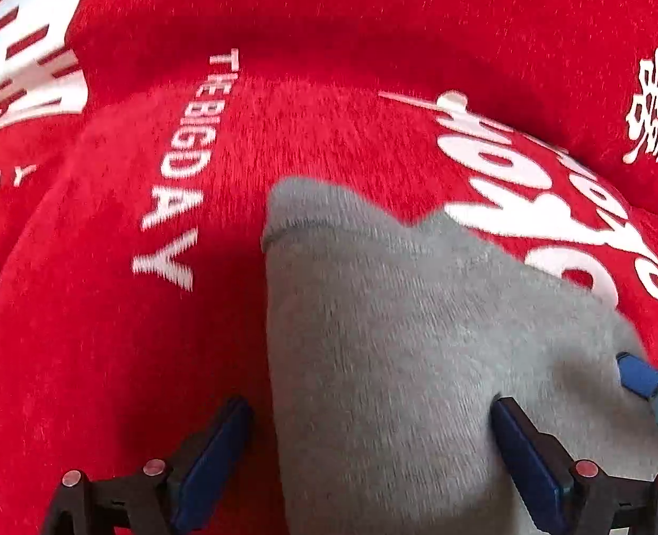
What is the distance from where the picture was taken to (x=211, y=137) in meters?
0.207

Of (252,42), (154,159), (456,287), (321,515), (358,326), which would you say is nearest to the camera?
(321,515)

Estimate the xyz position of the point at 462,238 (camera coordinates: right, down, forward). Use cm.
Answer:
(5.9, -1.4, 13.8)

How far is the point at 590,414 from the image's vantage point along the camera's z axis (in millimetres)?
99

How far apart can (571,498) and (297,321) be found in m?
0.090

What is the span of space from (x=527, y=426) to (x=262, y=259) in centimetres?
12.7

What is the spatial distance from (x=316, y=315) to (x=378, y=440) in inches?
1.52

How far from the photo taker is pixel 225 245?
0.495 feet

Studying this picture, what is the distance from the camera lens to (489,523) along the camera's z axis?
67 millimetres

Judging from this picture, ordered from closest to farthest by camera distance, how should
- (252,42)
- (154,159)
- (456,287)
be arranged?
(456,287)
(154,159)
(252,42)

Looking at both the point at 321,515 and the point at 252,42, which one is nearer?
the point at 321,515

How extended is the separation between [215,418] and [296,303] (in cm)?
4.7

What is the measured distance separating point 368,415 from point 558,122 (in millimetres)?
401

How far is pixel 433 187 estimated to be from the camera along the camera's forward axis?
207mm

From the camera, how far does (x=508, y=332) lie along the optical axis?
113 millimetres

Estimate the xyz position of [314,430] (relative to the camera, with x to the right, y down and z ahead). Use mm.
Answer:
(-5, 42, 77)

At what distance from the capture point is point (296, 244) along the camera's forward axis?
106 millimetres

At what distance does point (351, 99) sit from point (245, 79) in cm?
10.9

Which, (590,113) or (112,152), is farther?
(590,113)

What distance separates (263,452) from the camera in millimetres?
100

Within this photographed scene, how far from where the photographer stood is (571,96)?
25.9 cm

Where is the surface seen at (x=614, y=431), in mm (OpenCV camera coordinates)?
(132, 73, 94)
